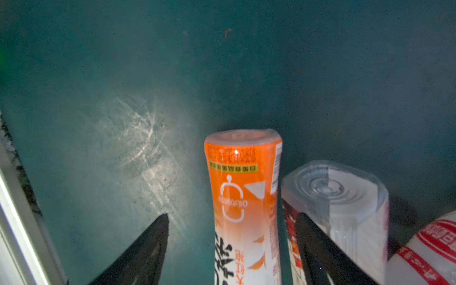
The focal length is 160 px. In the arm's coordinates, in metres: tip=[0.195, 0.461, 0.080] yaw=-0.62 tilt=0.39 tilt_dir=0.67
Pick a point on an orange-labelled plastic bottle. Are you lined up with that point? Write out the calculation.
Orange-labelled plastic bottle: pixel (244, 197)
Spot straight below the gripper: (225, 211)
Offset right in the picture ≈ 0.012 m
Offset up in the picture ≈ 0.011 m
Picture right, in the arm's axes = (cos(yaw), sin(yaw)) = (cos(-0.62), sin(-0.62)) = (0.814, -0.581)
Picture up, in the arm's axes = (-sin(yaw), cos(yaw)) = (0.581, 0.814)
Move = offset right × picture right + offset up × picture up = 0.012 × (0.814, -0.581) + 0.011 × (0.581, 0.814) = (0.016, 0.002) m
Target = tip + move = (0.195, 0.461) + (0.016, 0.002) = (0.211, 0.463) m
Distance to move = √(0.016² + 0.002²) = 0.016 m
Lined up (within 0.02 m)? 0.016 < 0.02, so yes
